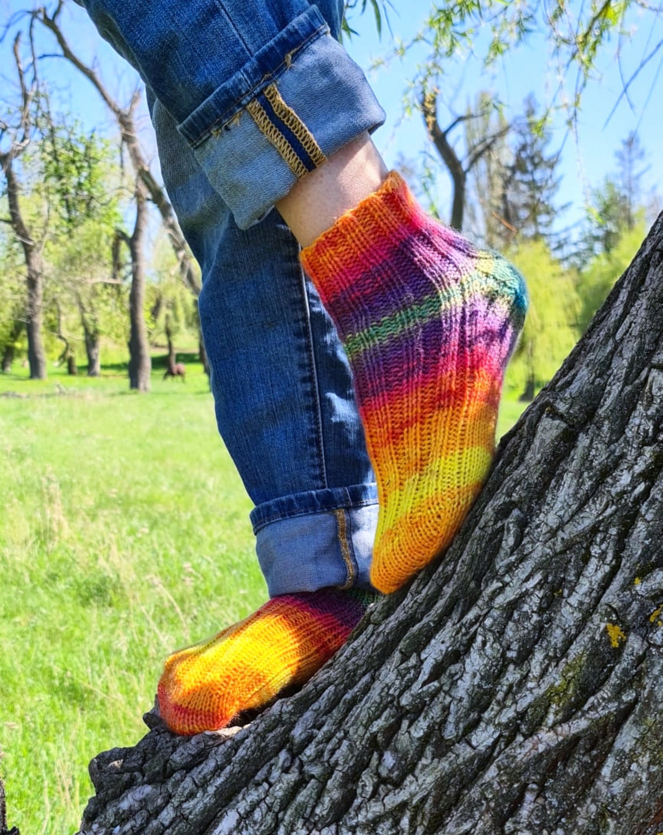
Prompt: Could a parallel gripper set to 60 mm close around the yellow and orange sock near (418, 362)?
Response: no

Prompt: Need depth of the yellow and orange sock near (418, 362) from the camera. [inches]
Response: 30.9 in

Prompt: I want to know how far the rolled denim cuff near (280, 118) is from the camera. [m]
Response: 0.781 m

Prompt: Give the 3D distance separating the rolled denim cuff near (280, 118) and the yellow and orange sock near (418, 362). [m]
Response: 0.195 m

